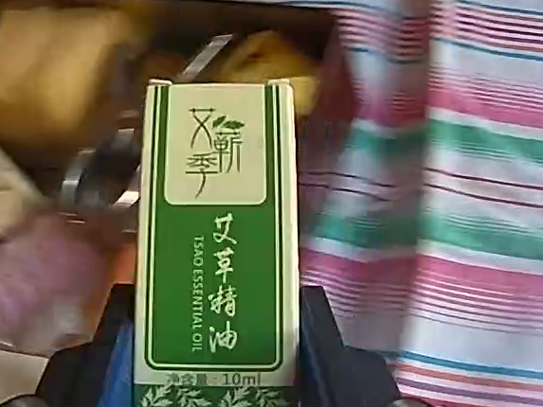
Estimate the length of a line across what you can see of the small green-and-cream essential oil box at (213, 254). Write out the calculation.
Physical size: about 3.0 cm
Edges: (138, 252), (298, 257)
Apparent size = sqrt((298 - 138)^2 + (257 - 252)^2) = 160 px
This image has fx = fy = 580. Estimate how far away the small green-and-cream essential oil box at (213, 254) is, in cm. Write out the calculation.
Distance from the camera = focal length * physical size / apparent size = 580 * 3.0 / 160 = 10.9 cm
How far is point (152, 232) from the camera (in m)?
0.108
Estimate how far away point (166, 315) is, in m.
0.102
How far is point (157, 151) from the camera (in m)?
0.113
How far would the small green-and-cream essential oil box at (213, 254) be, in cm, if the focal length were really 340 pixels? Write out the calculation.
Distance from the camera = focal length * physical size / apparent size = 340 * 3.0 / 160 = 6.4 cm
